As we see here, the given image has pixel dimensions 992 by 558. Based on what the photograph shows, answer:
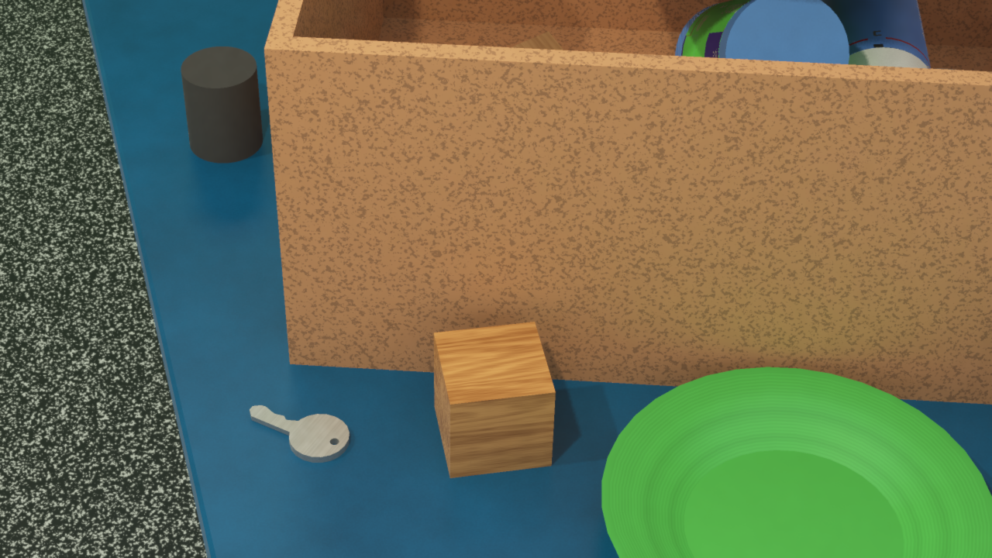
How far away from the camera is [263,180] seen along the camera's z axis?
90.4 centimetres

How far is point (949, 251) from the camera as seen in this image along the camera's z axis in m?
0.73

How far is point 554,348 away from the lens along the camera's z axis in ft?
2.57

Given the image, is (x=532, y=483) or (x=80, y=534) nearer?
(x=532, y=483)

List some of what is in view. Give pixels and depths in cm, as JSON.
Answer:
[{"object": "block", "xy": [494, 399], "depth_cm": 72.3}, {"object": "cylinder", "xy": [222, 104], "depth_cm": 89.1}]

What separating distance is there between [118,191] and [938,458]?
1.46 m

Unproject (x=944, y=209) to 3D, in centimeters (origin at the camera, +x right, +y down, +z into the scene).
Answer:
(18.3, -2.8, 72.0)

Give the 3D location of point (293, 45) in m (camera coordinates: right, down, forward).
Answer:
(-0.080, -0.092, 0.693)

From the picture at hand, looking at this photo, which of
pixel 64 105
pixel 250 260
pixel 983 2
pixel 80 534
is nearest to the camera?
pixel 250 260

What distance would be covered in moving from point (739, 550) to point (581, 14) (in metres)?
0.40

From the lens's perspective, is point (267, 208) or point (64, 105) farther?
point (64, 105)

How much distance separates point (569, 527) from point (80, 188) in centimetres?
142.9

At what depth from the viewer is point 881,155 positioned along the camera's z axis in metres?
0.70

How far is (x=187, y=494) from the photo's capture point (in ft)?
5.54

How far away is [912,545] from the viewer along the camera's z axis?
71.7 centimetres

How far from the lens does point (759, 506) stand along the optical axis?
735 mm

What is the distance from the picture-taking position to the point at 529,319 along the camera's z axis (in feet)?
2.54

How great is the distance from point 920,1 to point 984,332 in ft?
0.95
